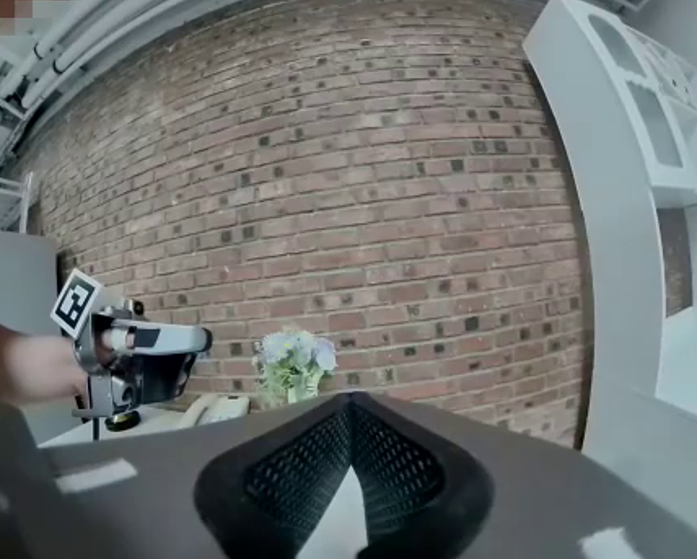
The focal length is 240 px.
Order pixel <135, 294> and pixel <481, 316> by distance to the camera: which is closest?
pixel <481, 316>
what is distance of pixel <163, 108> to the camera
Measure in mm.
761
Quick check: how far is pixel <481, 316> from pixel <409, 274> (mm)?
248
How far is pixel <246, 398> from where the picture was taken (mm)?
720
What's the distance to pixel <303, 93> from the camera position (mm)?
703
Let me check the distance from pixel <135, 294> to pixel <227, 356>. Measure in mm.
454
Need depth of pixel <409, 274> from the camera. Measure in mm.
678
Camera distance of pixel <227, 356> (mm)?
734
